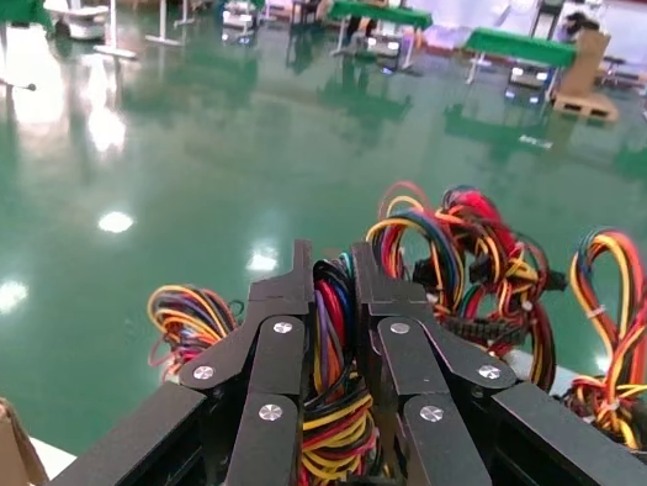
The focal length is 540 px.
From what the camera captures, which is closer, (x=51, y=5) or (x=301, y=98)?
(x=301, y=98)

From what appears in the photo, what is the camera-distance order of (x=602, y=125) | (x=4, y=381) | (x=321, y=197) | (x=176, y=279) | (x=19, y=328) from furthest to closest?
(x=602, y=125), (x=321, y=197), (x=176, y=279), (x=19, y=328), (x=4, y=381)

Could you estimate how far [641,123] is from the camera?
19.016ft

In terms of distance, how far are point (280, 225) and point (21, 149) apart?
162.8cm

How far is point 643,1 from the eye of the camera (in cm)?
686.2

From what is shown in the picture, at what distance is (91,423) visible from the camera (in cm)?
152.7

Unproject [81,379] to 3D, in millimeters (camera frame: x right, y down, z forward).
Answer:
(-771, 434, 1664)

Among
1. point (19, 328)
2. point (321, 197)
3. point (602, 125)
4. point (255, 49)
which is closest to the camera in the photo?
point (19, 328)

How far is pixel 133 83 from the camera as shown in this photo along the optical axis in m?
4.521

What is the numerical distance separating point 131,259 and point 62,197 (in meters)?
0.678

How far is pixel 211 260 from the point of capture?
7.842 feet

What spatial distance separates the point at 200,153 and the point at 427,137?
1934mm

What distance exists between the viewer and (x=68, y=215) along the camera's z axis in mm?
2512

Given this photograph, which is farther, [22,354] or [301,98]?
[301,98]

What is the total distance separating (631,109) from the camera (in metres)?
6.217

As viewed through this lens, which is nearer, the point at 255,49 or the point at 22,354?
the point at 22,354

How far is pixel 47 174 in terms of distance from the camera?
282.7 cm

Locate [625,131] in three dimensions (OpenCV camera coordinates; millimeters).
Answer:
(2988, -1107, 5470)

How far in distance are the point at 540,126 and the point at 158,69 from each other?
11.957 feet

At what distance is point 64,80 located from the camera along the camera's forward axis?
4.275m

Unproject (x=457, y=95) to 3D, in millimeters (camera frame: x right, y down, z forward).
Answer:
(1392, -1537, 5701)

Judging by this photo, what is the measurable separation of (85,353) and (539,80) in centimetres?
631.5

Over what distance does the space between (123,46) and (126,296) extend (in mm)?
4504
